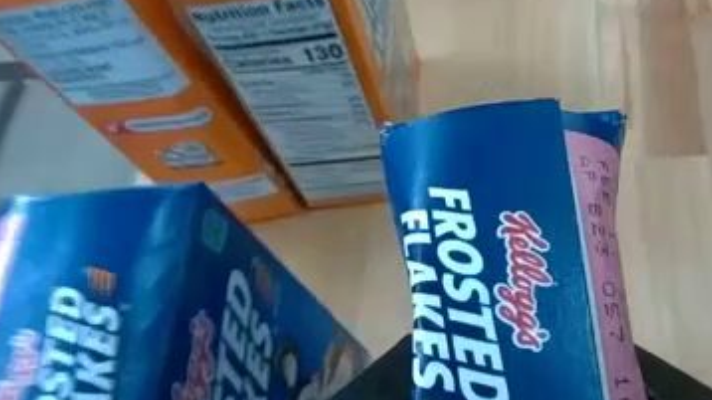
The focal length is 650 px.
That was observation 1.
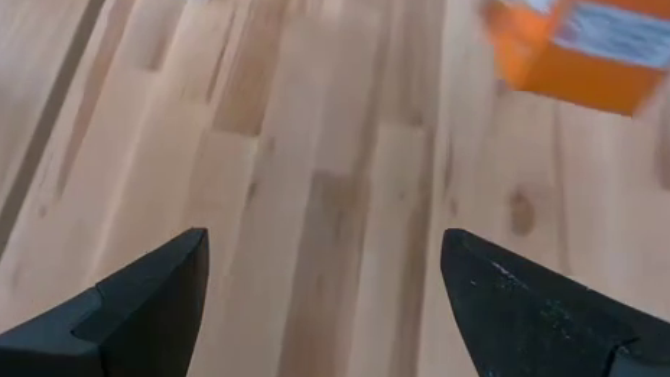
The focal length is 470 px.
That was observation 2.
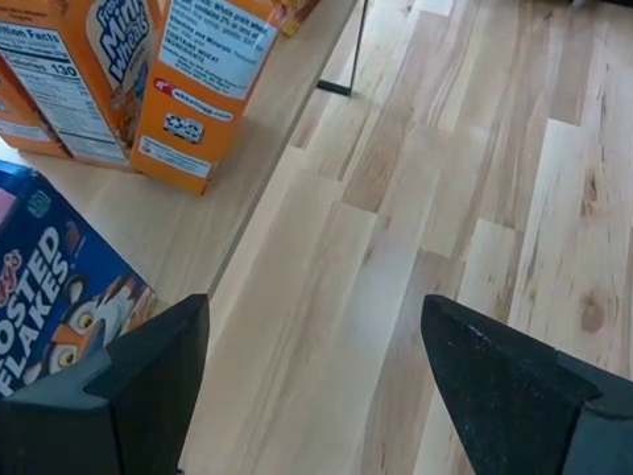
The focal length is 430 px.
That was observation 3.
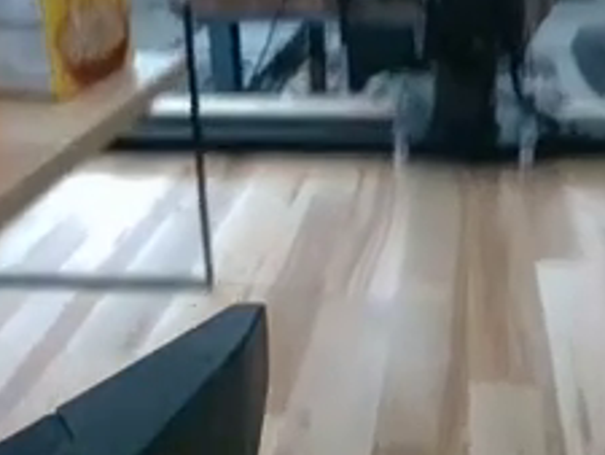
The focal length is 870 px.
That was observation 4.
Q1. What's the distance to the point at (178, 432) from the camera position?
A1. 79 millimetres.

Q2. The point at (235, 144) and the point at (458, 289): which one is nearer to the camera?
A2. The point at (458, 289).

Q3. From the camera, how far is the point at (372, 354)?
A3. 477 millimetres.

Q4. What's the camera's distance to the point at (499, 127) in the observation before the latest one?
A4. 464 millimetres.

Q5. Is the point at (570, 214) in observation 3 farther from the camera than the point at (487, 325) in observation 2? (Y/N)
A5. Y.

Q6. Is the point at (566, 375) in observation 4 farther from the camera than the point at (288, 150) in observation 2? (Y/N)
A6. Y.

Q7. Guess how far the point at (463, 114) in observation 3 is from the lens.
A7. 470 millimetres.

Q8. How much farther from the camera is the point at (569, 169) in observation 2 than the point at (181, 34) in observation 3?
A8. 203 millimetres.

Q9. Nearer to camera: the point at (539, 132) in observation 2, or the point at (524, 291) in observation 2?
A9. The point at (524, 291) in observation 2.

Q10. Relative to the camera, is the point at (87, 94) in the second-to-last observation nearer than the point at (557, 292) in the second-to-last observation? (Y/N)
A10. Y.

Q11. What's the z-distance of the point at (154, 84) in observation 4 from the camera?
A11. 450 millimetres.

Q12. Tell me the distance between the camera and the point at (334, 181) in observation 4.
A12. 722 millimetres.

